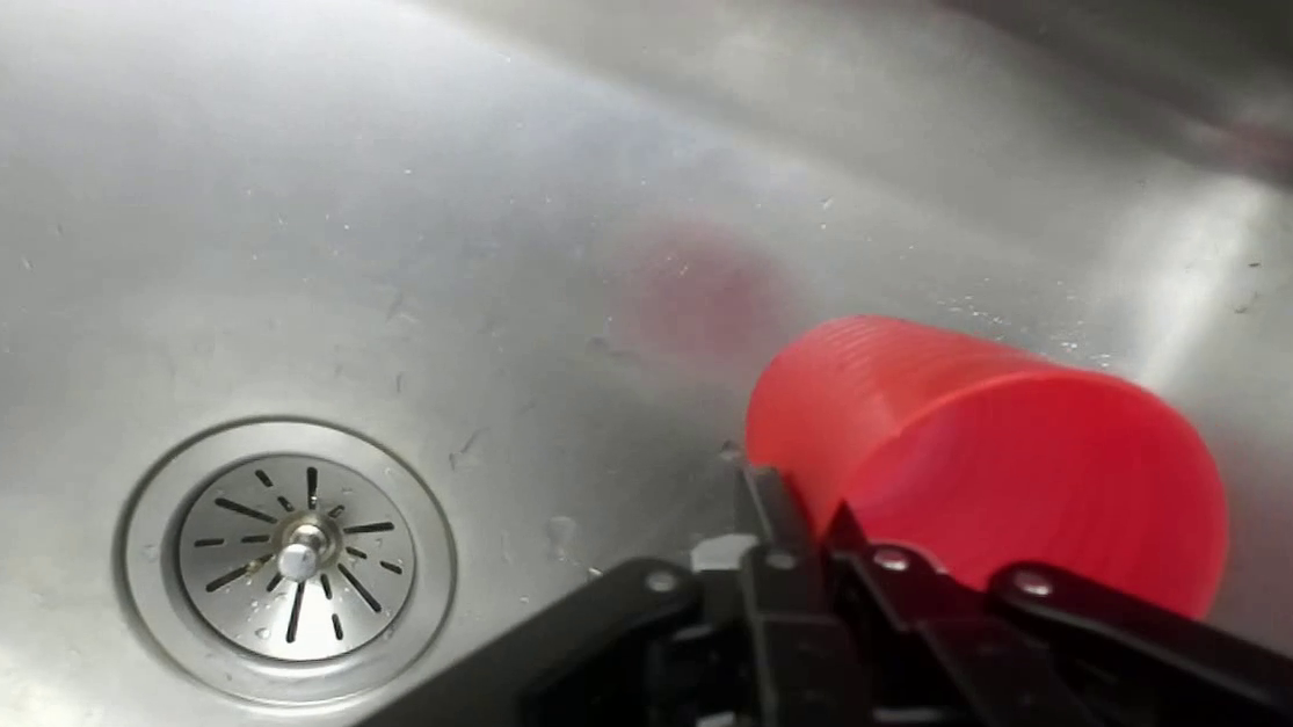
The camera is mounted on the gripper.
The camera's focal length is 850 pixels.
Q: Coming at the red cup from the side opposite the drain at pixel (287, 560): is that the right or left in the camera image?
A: right
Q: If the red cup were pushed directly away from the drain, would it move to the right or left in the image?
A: right
